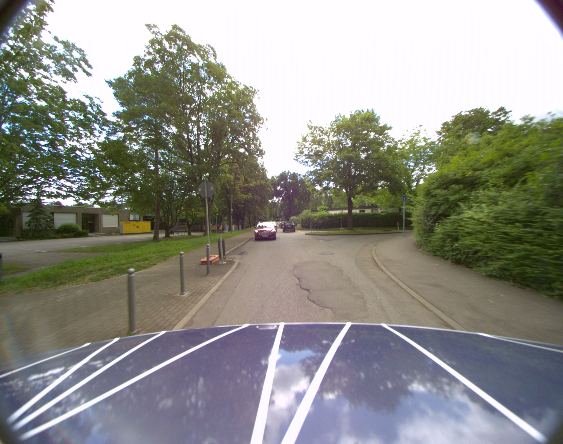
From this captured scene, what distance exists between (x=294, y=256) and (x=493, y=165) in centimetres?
753

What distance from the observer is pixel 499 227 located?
4.37 metres

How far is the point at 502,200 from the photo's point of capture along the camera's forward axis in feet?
17.2

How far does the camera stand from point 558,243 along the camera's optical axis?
10.8 ft

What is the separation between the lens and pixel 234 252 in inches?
446

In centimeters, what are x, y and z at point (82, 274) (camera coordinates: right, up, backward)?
(-640, -160, -632)

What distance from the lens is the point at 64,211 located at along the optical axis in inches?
1035

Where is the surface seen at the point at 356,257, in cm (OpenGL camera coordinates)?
(341, -150, -906)

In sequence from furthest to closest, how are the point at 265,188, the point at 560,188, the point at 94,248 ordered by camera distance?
the point at 265,188
the point at 94,248
the point at 560,188

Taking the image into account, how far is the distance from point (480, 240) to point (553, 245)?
146 centimetres

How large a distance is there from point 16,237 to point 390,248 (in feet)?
124

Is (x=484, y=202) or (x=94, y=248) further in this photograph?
(x=94, y=248)

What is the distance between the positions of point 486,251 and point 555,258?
1302 millimetres

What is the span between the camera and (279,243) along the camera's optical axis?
15.1m

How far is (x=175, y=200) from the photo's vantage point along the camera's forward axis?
24.6 m

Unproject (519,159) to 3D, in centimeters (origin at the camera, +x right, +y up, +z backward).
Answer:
(607, 167, -507)

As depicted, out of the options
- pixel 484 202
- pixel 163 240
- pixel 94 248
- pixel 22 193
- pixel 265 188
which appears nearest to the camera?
pixel 484 202

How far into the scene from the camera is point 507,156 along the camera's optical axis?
5.10 m

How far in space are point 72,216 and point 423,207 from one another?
39.5 metres

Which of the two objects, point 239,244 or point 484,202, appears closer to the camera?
point 484,202

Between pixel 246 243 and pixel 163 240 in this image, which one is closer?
pixel 246 243

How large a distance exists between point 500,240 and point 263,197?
104ft

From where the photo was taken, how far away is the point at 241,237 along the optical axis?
20.3m
